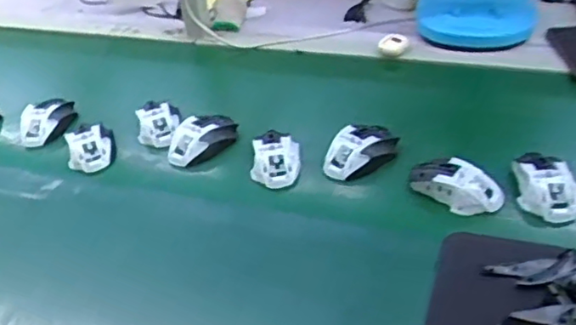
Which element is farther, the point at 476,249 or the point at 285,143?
the point at 285,143

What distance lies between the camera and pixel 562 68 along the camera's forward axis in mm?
981

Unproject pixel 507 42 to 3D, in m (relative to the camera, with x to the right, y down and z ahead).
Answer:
(0.382, -0.208, 1.061)

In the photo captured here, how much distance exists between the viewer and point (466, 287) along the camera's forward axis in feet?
2.092

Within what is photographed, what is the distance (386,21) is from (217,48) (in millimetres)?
338

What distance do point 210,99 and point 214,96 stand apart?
0.019 meters

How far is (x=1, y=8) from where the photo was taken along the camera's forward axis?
56.32 inches

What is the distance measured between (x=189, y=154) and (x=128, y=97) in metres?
0.466

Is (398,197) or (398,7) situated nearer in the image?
(398,197)

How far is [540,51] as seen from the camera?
103.8cm

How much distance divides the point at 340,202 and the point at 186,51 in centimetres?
53.1

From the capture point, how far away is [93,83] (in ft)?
4.196

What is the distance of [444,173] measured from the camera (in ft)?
2.479

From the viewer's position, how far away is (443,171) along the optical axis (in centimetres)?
75.8

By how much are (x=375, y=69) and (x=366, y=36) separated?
110 mm

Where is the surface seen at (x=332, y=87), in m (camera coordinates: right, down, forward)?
(0.079, -0.134, 1.082)

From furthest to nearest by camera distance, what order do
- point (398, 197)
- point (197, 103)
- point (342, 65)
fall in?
point (197, 103)
point (342, 65)
point (398, 197)

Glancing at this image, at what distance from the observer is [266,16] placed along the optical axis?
124.4cm

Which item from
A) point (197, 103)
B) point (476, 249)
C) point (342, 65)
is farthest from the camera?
point (197, 103)

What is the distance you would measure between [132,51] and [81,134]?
358 mm

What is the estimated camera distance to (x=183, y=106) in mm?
1239

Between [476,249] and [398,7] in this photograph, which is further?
[398,7]

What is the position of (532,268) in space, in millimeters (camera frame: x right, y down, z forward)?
(258, 112, 643)
